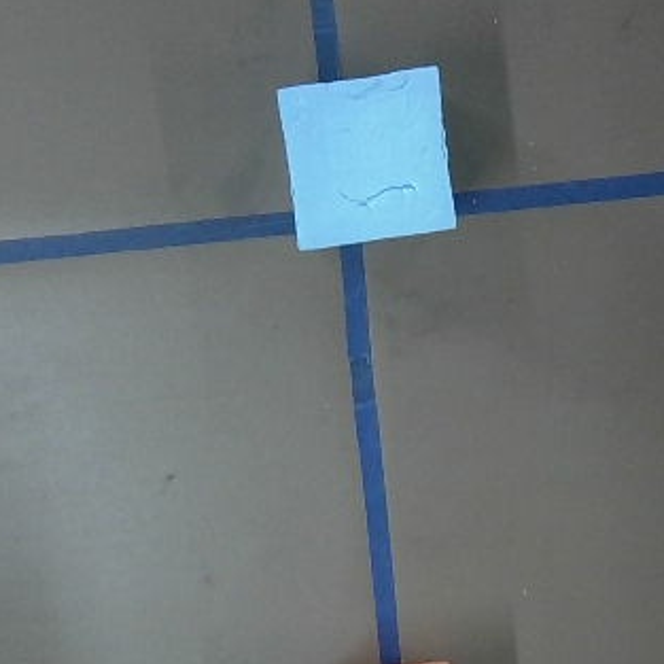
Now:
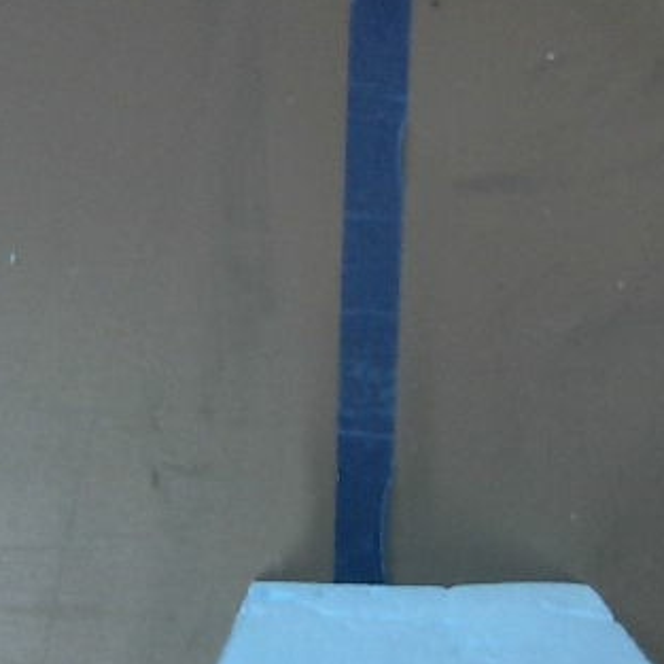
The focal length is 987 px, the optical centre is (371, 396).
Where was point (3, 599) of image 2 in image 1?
[185, 128]
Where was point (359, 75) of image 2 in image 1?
out of view
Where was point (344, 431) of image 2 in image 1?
[317, 32]
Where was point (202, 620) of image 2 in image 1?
[269, 125]
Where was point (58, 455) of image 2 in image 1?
[200, 60]
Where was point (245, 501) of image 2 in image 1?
[280, 69]
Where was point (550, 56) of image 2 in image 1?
out of view
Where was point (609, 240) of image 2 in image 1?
out of view
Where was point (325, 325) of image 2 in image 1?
out of view
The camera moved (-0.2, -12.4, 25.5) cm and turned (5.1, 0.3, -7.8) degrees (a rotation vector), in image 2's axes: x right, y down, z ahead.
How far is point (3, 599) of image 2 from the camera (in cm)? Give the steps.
Match in image 1: (185, 128)
Lens distortion: small
Corrected for the turn = (185, 128) rotated by (-5.1, -0.3, 7.8) degrees = (215, 197)
Parallax in y = 197 - 599 = -402 px
Pixels from centre = 197 - 396 = -199 px
Depth = (focal length * move down - pixels from centre * move ahead) / parallax = (987 * (-12.4) - (-199) * 25.5) / (-402) = (-12238.8 - (-5074.5)) / (-402) = -7164.3 / (-402) = 17.8 cm
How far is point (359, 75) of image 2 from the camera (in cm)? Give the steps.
Match in image 1: out of view, so can't triangulate
Estimated depth: about 16.4 cm
